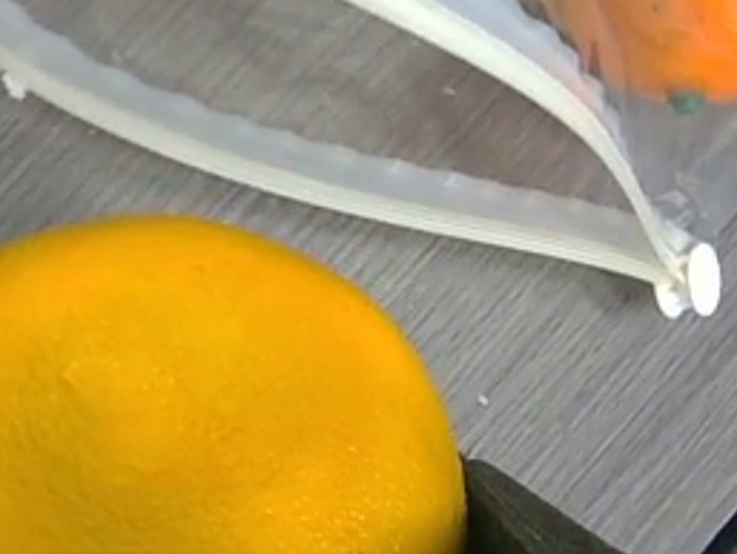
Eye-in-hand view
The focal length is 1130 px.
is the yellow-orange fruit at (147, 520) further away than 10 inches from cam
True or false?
False

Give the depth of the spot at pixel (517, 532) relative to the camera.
About 4.6 inches

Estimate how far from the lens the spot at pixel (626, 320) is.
About 10.7 inches

